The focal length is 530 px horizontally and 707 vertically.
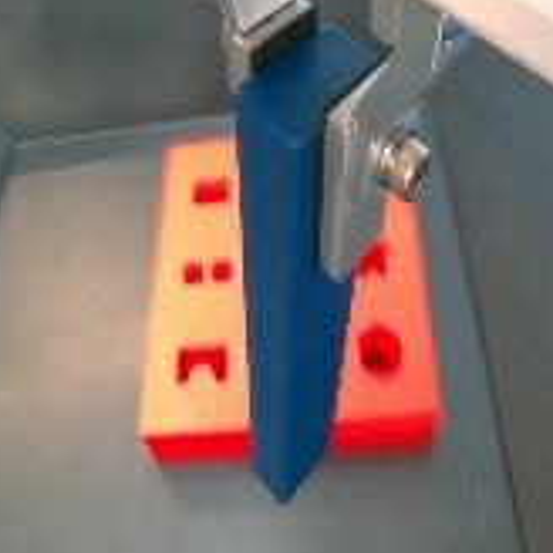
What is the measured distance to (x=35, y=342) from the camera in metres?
0.504

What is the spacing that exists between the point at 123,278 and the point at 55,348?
0.081 m

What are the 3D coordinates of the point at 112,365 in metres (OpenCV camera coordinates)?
(-0.151, 0.062, 0.485)

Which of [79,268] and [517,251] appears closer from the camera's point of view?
[517,251]

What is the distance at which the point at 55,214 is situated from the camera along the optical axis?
1.878ft

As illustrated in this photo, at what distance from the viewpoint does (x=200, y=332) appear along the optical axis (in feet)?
1.421

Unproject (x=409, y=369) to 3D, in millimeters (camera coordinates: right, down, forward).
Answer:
(103, 54, 402)

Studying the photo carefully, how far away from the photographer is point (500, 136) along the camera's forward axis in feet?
1.621

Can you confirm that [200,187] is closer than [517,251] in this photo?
No

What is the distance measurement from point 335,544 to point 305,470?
20.1 cm

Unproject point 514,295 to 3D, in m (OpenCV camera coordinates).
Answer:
(0.202, 0.012, 0.441)

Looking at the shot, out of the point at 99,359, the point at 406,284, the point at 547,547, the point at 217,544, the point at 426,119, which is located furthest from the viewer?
the point at 426,119

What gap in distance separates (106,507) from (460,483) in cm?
28.8

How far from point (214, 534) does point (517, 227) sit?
12.65 inches

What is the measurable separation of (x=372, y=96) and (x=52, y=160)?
573 millimetres

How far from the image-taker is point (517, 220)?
45.5cm

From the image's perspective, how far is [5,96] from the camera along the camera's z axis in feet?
1.955

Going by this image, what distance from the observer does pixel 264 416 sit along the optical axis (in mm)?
197

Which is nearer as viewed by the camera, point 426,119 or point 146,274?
point 146,274

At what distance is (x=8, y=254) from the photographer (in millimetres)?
555

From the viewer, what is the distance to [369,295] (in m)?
0.434

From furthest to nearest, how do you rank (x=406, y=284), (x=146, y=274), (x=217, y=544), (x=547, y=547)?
(x=146, y=274) → (x=406, y=284) → (x=217, y=544) → (x=547, y=547)

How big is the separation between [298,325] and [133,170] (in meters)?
0.471
